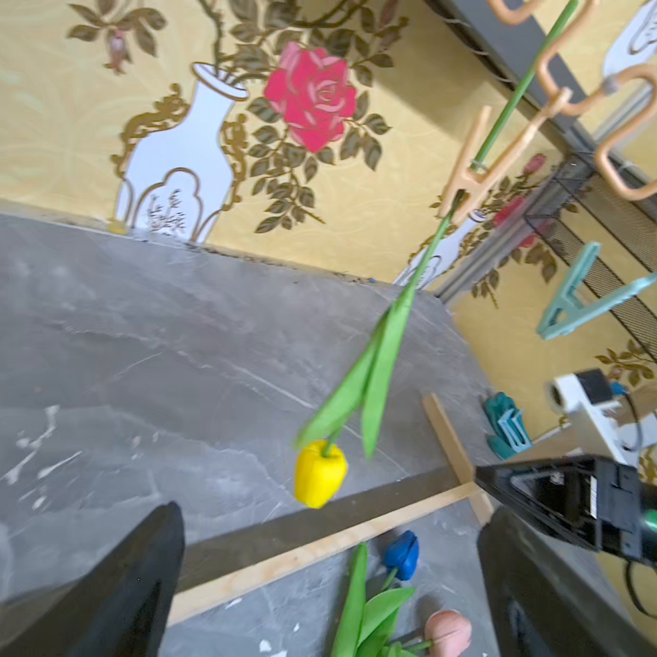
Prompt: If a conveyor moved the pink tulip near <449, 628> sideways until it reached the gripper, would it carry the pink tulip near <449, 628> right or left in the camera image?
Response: Left

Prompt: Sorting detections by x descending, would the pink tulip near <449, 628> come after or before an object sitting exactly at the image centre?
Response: Before

